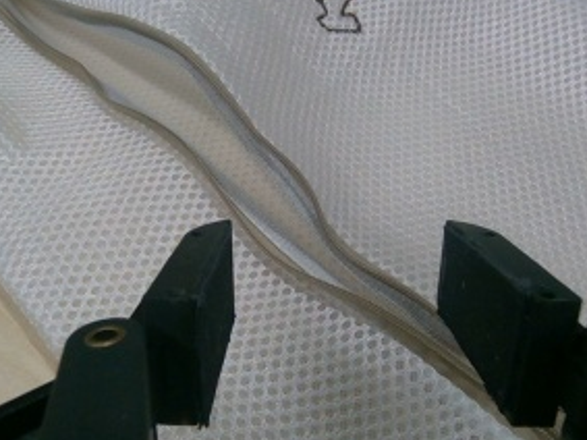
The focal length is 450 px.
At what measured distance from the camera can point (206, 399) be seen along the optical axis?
0.249ft

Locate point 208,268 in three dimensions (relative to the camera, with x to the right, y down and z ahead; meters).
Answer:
(-0.015, 0.009, 0.081)

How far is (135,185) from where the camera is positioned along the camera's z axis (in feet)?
0.556

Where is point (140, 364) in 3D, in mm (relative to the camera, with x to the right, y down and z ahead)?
(-21, 20, 62)

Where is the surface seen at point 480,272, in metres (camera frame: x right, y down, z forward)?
(0.035, 0.010, 0.084)

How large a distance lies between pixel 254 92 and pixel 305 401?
0.116 m

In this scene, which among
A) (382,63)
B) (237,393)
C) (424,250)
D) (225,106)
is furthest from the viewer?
(382,63)

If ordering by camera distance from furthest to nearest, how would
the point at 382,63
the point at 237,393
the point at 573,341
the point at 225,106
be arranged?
the point at 382,63
the point at 225,106
the point at 237,393
the point at 573,341

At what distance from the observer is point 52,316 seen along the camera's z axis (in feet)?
0.476

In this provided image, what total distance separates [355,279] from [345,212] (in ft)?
0.086

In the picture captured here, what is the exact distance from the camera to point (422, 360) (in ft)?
0.442

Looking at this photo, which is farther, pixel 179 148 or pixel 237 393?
pixel 179 148

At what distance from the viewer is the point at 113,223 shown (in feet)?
0.532

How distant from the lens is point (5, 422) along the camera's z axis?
0.208 ft

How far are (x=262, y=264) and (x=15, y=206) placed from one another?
0.095 meters

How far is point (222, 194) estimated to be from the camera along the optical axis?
0.544 ft

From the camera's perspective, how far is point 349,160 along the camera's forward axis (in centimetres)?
17.5

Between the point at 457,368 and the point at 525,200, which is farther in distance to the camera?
the point at 525,200

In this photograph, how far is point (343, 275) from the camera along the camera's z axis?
0.150 metres

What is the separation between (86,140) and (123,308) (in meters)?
0.076

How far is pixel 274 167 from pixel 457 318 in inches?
3.76

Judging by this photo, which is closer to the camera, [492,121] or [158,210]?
[158,210]

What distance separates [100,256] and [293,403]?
8.3 centimetres
